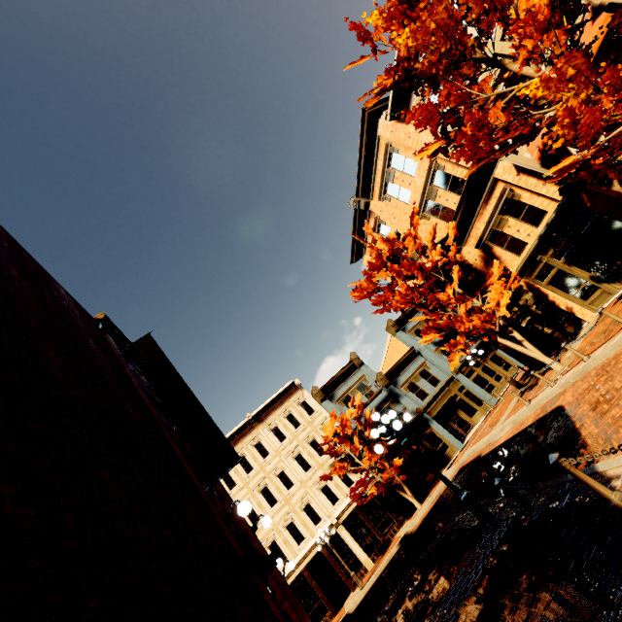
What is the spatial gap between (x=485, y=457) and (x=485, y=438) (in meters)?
3.09

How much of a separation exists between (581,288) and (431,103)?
42.3ft

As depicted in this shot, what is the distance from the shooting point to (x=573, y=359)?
498 inches

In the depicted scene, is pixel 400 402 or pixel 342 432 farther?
pixel 400 402

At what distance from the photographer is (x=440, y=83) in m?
8.58

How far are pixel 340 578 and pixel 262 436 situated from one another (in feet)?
35.6

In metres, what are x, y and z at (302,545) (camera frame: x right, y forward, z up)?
(-0.56, 21.27, -16.05)

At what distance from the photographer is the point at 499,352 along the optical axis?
94.9ft

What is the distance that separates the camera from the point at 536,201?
46.7 feet

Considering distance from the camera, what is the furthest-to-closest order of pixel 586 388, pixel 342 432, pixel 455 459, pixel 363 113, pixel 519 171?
pixel 455 459, pixel 342 432, pixel 363 113, pixel 519 171, pixel 586 388

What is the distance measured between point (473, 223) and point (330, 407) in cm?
1762

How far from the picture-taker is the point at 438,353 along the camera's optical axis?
29234 millimetres

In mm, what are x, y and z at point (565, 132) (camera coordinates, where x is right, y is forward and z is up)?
(5992, 7332, 4204)

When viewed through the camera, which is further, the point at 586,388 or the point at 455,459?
the point at 455,459

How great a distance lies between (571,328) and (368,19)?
55.4ft

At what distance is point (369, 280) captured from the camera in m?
17.0

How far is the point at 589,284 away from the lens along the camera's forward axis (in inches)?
573

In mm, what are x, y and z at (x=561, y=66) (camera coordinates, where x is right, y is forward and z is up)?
(5318, 6609, 5195)

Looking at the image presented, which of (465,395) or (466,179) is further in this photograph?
(465,395)

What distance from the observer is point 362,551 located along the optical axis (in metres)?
20.8

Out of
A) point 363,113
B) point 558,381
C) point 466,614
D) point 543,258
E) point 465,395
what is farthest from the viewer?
point 465,395

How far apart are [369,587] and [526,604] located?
16.5 m

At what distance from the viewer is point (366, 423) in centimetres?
2377
